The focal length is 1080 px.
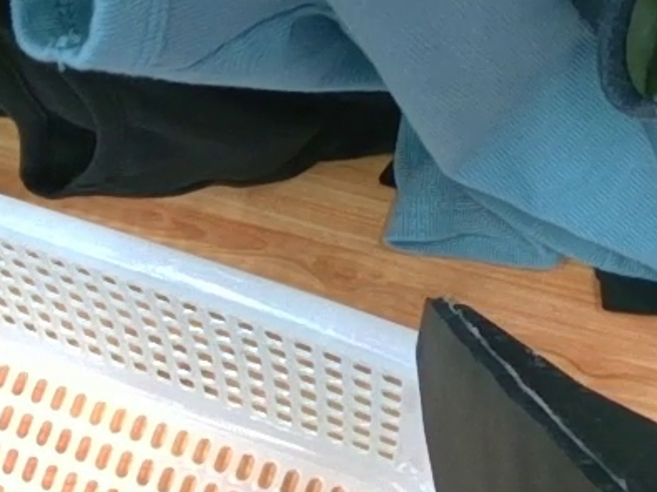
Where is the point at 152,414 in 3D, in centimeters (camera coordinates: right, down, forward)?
(-7.4, 7.0, 44.5)

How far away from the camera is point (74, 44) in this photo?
0.738 feet

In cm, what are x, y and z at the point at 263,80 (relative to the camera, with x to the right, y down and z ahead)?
(-1.8, -4.5, 28.8)

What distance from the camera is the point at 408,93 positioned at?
1.028ft

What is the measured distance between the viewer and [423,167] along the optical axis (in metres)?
0.432

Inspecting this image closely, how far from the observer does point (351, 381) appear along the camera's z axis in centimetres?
37.0

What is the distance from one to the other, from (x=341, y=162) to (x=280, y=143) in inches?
3.40

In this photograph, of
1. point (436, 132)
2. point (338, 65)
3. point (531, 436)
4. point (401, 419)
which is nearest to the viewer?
point (531, 436)

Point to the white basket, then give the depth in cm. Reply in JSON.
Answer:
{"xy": [128, 263], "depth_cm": 35.4}

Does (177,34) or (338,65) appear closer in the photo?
(177,34)

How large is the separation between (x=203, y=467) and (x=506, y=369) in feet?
1.109

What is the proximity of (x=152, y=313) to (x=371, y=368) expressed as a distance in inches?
3.36

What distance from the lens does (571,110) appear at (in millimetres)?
375

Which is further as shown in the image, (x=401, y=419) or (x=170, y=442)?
(x=170, y=442)

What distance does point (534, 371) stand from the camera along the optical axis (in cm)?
11.6

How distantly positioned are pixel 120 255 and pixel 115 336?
0.072 metres

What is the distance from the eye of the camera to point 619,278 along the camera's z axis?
435 millimetres

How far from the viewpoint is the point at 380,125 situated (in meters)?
0.448
